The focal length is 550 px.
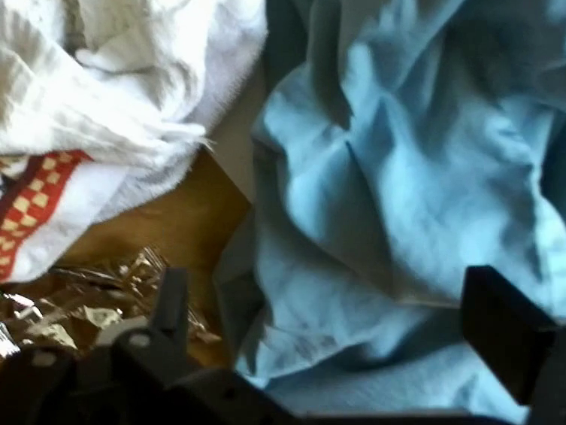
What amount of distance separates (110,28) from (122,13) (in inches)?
0.47

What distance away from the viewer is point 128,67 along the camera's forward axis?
24.5 cm

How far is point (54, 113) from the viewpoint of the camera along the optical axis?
21.9cm

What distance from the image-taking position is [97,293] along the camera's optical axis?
13.75 inches

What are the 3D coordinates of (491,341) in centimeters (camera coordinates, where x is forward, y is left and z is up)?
(14.9, -5.4, -3.4)

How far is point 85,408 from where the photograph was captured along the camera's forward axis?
10.7 cm

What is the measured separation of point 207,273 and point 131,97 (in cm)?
13.9

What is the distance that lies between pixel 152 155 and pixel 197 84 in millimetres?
44

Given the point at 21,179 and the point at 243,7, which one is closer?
the point at 243,7

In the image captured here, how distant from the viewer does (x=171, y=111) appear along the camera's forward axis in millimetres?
241

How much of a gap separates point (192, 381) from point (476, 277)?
0.308 ft

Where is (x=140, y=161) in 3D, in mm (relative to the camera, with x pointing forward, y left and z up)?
(256, 67, 24)

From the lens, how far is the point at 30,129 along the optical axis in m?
0.22

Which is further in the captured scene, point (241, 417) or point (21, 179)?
point (21, 179)

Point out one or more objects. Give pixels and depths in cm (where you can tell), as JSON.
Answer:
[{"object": "crinkled foil wrapper", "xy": [79, 309], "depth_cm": 35.8}, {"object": "blue cloth", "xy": [402, 173]}]

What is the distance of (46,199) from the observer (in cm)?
27.4

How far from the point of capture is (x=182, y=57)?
0.22 m

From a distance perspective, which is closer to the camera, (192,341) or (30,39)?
(30,39)
